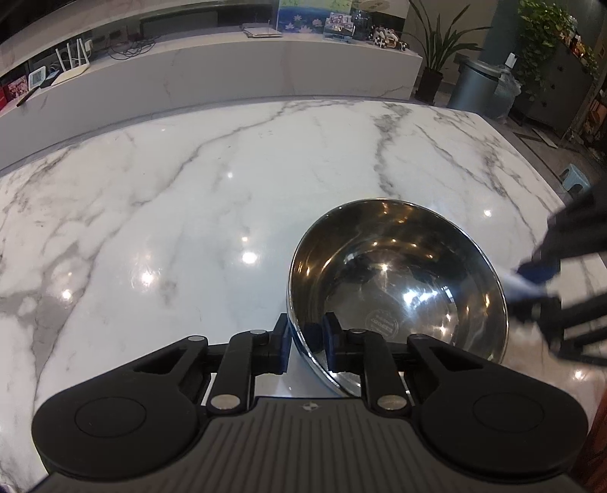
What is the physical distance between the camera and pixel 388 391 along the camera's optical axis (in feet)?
0.210

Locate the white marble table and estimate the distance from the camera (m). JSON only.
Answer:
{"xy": [190, 212], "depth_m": 0.241}

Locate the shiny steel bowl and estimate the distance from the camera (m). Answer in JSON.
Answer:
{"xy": [398, 273], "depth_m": 0.184}

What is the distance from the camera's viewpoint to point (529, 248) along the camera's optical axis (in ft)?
0.921

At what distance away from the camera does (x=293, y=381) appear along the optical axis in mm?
171

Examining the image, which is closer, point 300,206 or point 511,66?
point 300,206

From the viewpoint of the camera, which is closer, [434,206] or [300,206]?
[300,206]

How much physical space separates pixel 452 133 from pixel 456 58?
173.3 cm

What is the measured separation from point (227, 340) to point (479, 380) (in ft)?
0.526

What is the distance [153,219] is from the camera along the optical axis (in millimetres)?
232

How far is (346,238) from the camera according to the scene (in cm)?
17.4

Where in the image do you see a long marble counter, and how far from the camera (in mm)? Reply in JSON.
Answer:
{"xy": [228, 72], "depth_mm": 1049}

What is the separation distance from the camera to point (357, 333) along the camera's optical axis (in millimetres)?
101

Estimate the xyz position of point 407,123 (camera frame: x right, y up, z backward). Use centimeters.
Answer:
(15.9, 20.8, -40.4)

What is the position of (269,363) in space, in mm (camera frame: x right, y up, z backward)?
(-13, -37, -89)

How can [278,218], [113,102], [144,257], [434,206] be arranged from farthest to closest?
[113,102] → [434,206] → [278,218] → [144,257]

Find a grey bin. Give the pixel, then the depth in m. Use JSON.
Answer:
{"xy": [474, 87], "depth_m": 1.282}

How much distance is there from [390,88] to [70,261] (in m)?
1.643

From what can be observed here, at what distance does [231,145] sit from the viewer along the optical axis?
1.005 ft

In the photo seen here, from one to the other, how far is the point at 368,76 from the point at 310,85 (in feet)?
1.073

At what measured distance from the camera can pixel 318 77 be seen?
1204 mm
